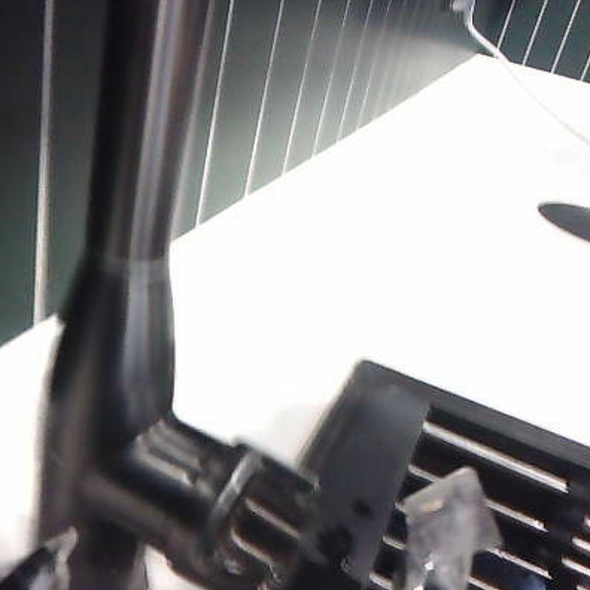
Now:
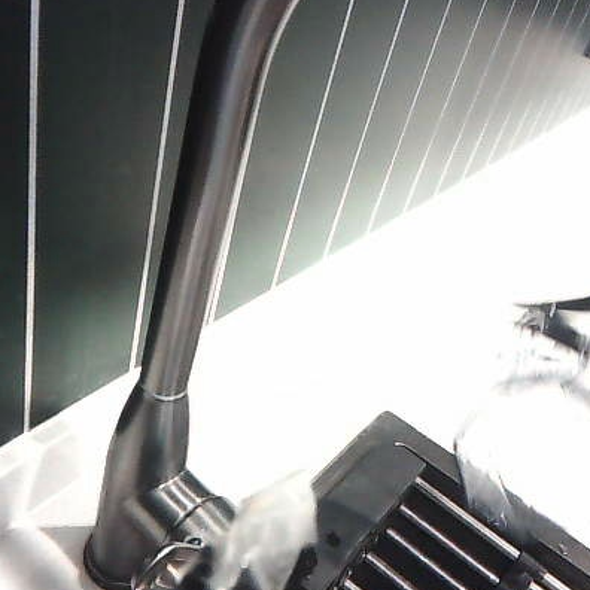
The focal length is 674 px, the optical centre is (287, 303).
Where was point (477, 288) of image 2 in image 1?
[404, 234]
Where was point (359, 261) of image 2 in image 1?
[284, 204]
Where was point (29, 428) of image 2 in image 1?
out of view
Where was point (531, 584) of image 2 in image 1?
[586, 521]
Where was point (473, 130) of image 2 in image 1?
[366, 67]
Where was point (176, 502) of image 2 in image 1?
[170, 462]
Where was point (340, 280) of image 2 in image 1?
[268, 227]
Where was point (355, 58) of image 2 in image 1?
out of view
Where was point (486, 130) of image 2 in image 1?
[375, 72]
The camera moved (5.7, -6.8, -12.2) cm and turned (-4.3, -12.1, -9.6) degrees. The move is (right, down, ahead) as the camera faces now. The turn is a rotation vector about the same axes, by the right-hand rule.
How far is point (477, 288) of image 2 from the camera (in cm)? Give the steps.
Same point in image 1: (404, 234)
Lens distortion: small
Without the rotation = (404, 234) rotated by (4.3, 12.1, 9.6) degrees = (575, 211)
Disparity in x = 575 − 477 = 98 px
Pixels from centre = 575 − 287 = 288 px
Depth = (focal length × move right − pixels from centre × move ahead) ÷ disparity = (674 × 5.7 − 288 × (-12.2)) ÷ 98 = (3841.8 − (-3513.6)) ÷ 98 = 7355.4 ÷ 98 = 75.1 cm
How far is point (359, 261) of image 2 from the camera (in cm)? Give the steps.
Same point in image 1: (284, 204)
Lens distortion: small
Without the rotation = (284, 204) rotated by (4.3, 12.1, 9.6) degrees = (451, 162)
Disparity in y = 162 − 261 = -99 px
Pixels from centre = 162 − 303 = -141 px
Depth = (focal length × move down − pixels from centre × move ahead) ÷ disparity = (674 × (-6.8) − (-141) × (-12.2)) ÷ (-99) = (-4583.2 − 1720.2) ÷ (-99) = -6303.4 ÷ (-99) = 63.7 cm
